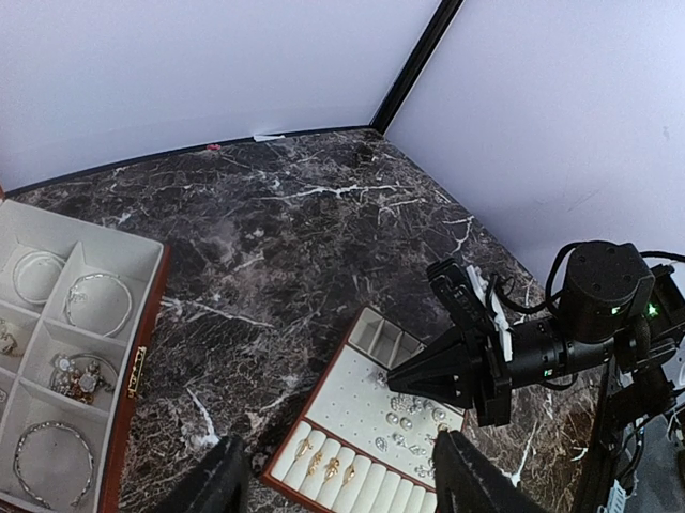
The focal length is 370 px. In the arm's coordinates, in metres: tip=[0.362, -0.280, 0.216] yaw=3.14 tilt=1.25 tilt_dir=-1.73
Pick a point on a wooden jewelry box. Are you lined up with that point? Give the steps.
Wooden jewelry box: pixel (81, 283)
Going straight down, the gripper lands at: (230, 509)
Offset right in the image: about -0.170 m
Offset up in the image: about 0.158 m
Image right, in the arm's axes = (cos(yaw), sin(yaw)) = (cos(3.14), sin(3.14)) = (-1.000, 0.002)
Image up, in the arm's axes = (-sin(yaw), cos(yaw)) = (-0.002, -1.000)
Move = offset right * image right + offset up * image up = -0.170 * (-1.000, 0.002) + 0.158 * (-0.002, -1.000) = (0.170, -0.158) m
Goal = tip + move = (0.362, -0.280) + (0.170, -0.158) = (0.532, -0.438) m
Distance to move = sqrt(0.170^2 + (-0.158)^2) = 0.232 m
Lined up (within 0.02 m)? 0.232 >= 0.02, so no
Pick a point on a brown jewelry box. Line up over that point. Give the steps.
Brown jewelry box: pixel (91, 248)
Going straight down, the gripper lands at: (230, 509)
Offset right in the image: about -0.166 m
Offset up in the image: about 0.179 m
Image right, in the arm's axes = (cos(yaw), sin(yaw)) = (cos(3.14), sin(3.14)) = (-1.000, 0.002)
Image up, in the arm's axes = (-sin(yaw), cos(yaw)) = (-0.002, -1.000)
Move = offset right * image right + offset up * image up = -0.166 * (-1.000, 0.002) + 0.179 * (-0.002, -1.000) = (0.166, -0.179) m
Goal = tip + move = (0.362, -0.280) + (0.166, -0.179) = (0.528, -0.459) m
Distance to move = sqrt(0.166^2 + (-0.179)^2) = 0.244 m
Already lined up (within 0.02 m)? 0.244 >= 0.02, so no
